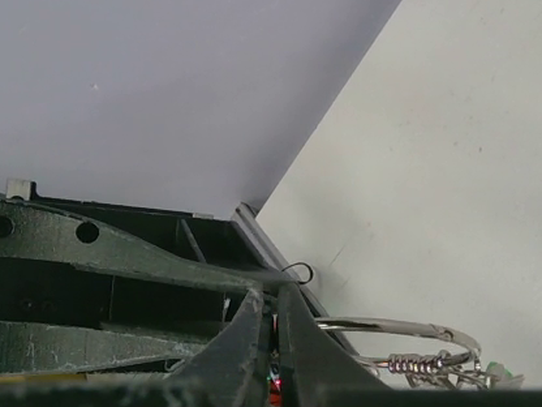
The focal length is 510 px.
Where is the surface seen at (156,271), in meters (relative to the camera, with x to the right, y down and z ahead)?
(-0.039, 0.024, 0.174)

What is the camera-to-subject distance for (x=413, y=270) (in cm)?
57.7

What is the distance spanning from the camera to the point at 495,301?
0.491 m

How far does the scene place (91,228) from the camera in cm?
18.9

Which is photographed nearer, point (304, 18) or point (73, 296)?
point (73, 296)

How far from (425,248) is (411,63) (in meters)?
0.279

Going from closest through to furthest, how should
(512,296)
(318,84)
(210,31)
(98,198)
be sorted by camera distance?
(512,296) → (210,31) → (98,198) → (318,84)

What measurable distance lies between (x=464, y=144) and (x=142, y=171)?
476 millimetres

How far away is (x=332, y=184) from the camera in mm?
739

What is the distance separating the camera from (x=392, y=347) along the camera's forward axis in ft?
1.836

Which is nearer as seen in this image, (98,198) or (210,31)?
(210,31)

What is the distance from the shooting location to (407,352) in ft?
1.788

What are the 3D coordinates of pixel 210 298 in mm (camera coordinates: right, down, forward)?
(-26, 41, 219)

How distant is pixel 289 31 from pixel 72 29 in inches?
12.36

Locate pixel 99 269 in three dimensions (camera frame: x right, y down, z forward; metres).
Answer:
(-0.062, 0.024, 0.183)

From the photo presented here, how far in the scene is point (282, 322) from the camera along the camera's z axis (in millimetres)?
108

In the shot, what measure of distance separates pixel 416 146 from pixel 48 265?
0.530 m

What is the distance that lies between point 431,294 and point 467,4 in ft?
1.271

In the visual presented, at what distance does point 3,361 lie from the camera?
0.185 m

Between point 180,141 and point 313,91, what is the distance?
0.237m

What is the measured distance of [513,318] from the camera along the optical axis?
470 millimetres

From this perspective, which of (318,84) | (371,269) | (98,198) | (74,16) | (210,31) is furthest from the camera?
(318,84)

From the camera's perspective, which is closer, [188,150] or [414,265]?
[414,265]
